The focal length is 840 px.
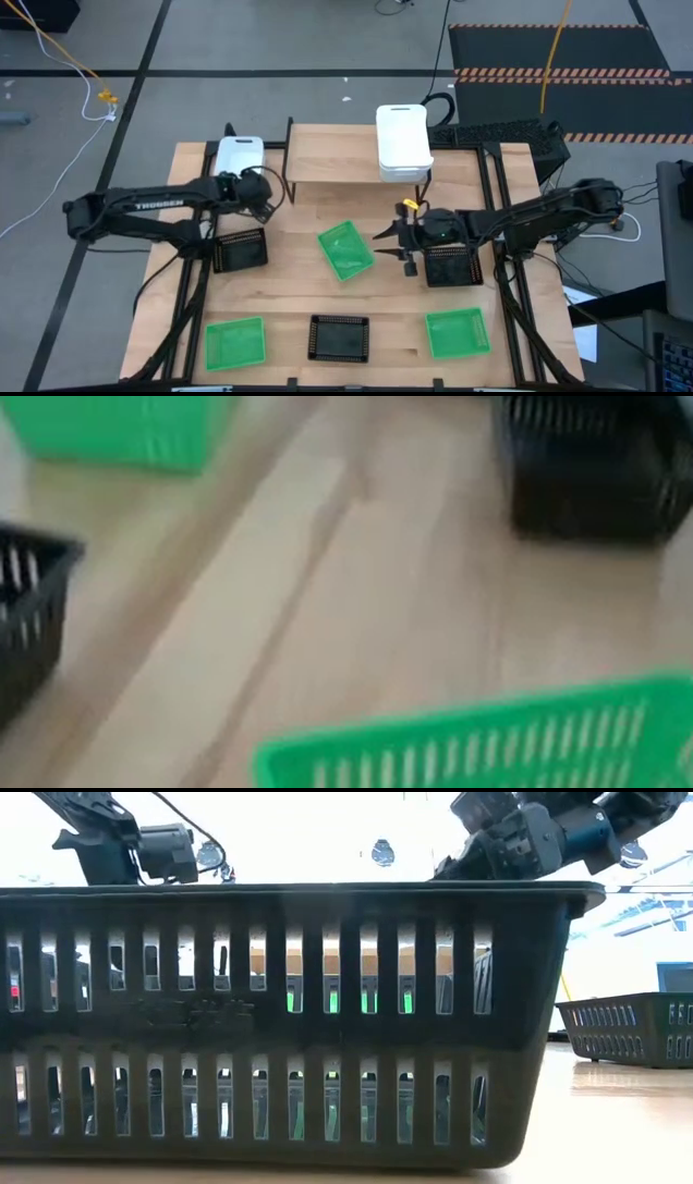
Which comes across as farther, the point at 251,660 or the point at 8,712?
the point at 251,660

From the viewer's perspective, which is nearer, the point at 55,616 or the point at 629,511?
the point at 55,616

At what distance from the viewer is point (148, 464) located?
18.03 inches

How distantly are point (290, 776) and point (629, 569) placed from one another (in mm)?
248

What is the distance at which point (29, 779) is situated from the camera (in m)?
0.299

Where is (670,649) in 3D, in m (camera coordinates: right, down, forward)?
(0.151, 0.026, 0.369)

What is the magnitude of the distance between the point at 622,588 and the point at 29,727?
270mm

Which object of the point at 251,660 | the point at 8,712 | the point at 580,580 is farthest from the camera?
the point at 580,580

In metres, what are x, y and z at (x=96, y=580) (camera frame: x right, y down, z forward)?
(-0.105, -0.004, 0.387)

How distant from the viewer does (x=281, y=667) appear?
0.348 meters

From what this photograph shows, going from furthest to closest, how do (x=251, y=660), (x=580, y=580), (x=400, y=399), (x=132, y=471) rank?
1. (x=400, y=399)
2. (x=132, y=471)
3. (x=580, y=580)
4. (x=251, y=660)

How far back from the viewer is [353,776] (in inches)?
9.85

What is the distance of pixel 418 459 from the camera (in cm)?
49.0

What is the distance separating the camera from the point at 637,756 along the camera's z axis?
0.282 meters

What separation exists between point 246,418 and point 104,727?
0.249m

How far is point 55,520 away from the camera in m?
0.420

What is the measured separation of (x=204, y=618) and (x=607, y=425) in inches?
12.05

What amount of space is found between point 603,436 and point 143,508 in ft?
0.941

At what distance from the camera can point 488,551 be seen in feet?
1.386

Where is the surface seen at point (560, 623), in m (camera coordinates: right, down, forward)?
(0.100, 0.015, 0.380)

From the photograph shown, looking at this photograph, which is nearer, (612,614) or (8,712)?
(8,712)

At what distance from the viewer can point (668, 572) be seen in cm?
41.8

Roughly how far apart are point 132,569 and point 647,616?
9.39 inches
